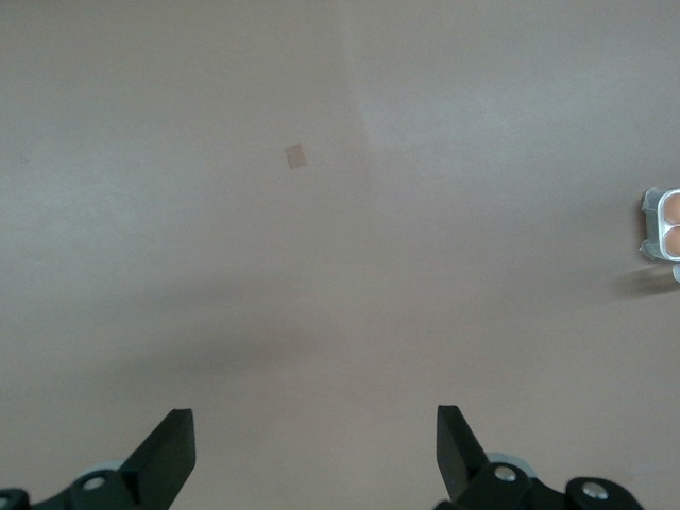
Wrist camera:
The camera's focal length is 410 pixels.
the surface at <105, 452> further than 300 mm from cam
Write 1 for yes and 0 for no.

1

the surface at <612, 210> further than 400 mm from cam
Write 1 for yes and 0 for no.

1

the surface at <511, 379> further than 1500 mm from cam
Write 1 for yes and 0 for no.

0

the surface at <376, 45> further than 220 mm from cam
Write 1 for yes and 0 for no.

1

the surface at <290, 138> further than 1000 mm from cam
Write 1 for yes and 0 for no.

0

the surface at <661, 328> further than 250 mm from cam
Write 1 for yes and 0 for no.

1

